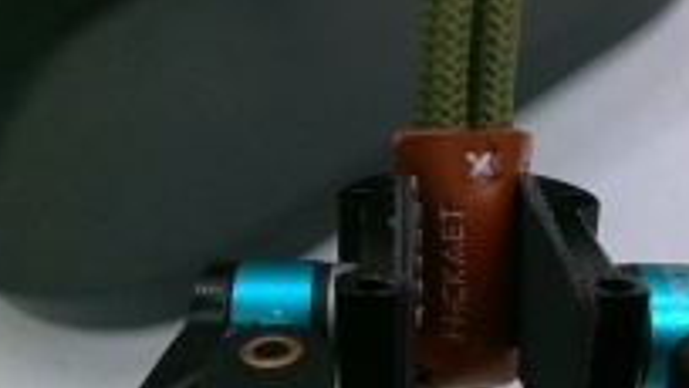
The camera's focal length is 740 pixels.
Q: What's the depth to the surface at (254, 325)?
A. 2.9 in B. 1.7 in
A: A
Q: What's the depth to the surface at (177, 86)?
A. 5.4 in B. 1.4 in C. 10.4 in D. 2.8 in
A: C
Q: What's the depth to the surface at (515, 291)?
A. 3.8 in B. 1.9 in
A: A
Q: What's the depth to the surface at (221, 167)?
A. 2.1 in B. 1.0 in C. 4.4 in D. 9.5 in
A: D
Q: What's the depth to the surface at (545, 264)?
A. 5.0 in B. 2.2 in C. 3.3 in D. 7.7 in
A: C
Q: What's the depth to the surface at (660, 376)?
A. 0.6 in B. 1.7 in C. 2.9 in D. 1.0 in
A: C
